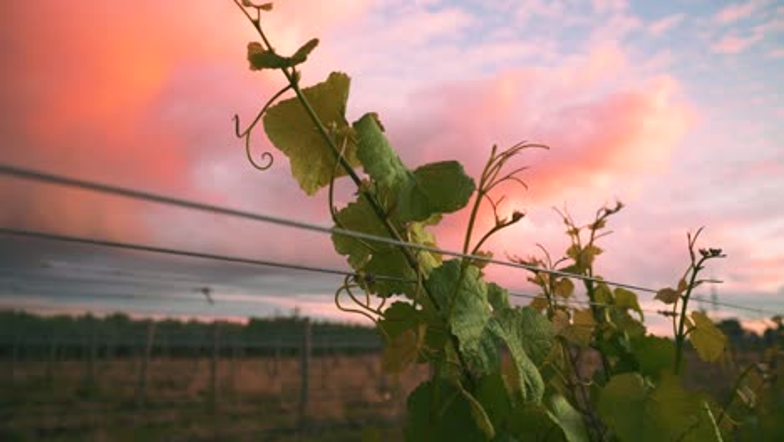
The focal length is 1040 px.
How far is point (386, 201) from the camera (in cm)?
99.6
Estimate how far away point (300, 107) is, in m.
1.003
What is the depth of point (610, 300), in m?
1.332
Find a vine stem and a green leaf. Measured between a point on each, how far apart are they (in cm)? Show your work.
Vine stem: pixel (684, 317), depth ≈ 121.3 cm
Green leaf: pixel (309, 136), depth ≈ 101.2 cm
Offset in the image plane ≈ 46.5 cm
Depth offset = 121.3 - 101.2 = 20.1 cm
Distance = sqrt(offset in the image plane^2 + depth offset^2) = sqrt(46.5^2 + 20.1^2) = 50.7 cm
